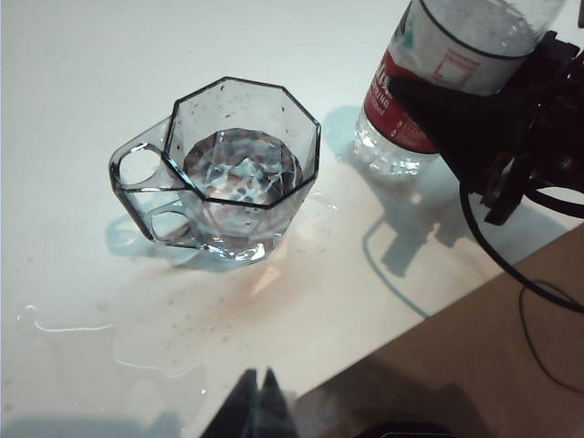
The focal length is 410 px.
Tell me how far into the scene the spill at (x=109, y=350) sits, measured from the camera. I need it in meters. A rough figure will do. Estimated at 0.25 m.
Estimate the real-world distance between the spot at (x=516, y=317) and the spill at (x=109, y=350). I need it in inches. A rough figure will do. Roughly 11 in in a straight line.
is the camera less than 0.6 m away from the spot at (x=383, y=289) Yes.
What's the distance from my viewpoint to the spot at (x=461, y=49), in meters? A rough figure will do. Roughly 0.22 m from the viewpoint.
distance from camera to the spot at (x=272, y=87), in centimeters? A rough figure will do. Roughly 22 cm from the viewpoint.
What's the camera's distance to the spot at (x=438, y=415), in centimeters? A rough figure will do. The depth is 26 cm.
